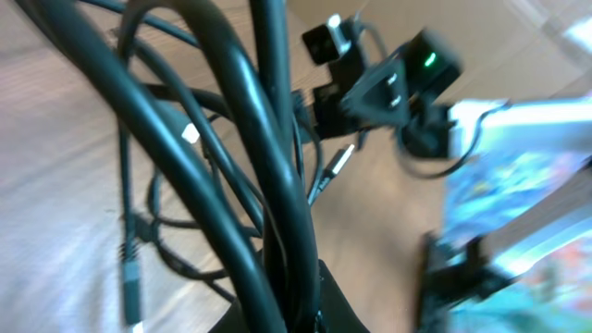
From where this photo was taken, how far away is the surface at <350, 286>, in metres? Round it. 0.51 metres.
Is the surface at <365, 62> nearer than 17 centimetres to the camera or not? No.
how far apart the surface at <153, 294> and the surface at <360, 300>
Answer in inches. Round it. 13 inches.
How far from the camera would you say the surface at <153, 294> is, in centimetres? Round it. 34 centimetres.
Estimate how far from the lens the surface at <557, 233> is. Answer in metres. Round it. 0.43 metres.
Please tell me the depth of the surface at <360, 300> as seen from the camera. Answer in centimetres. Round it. 51 centimetres.
